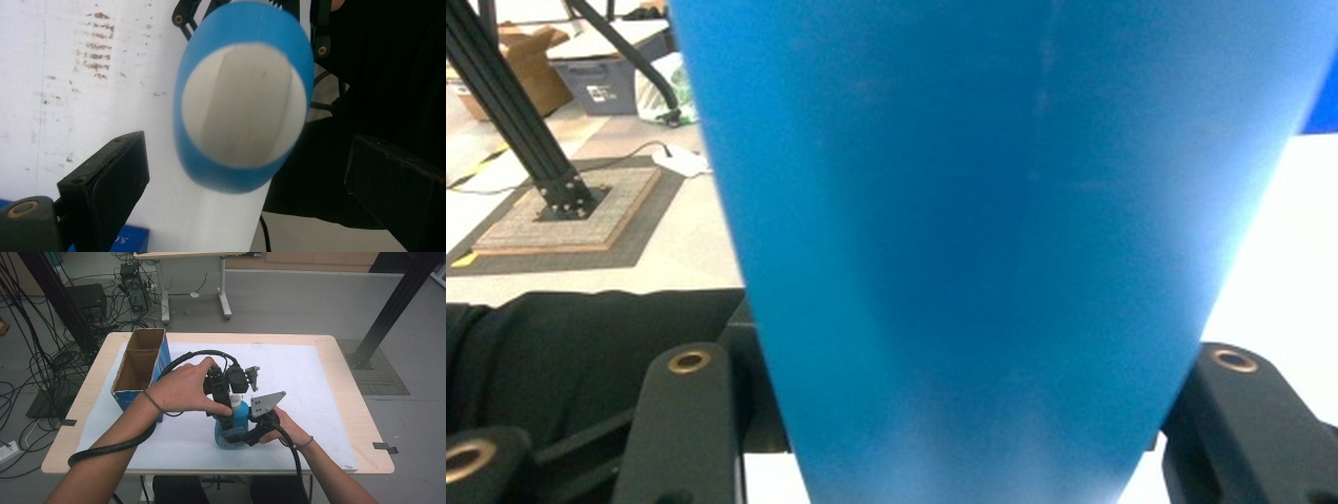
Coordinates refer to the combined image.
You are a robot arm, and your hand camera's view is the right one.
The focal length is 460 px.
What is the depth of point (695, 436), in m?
0.060
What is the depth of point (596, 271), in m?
1.362
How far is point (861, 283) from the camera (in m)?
0.048
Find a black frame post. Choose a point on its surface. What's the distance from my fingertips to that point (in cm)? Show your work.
Where the fingertips would meet: at (927, 278), depth ≈ 11.2 cm
Black frame post: at (518, 117), depth ≈ 139.3 cm
Forward = object depth - fingertip depth = 139.3 - 11.2 = 128.1 cm
Right of the fingertips ≈ -115.3 cm
Down from the fingertips ≈ -42.1 cm
Total distance = √(forward² + right² + down²) = √(128.1² + (-115.3)² + (-42.1)²) = 177.4 cm
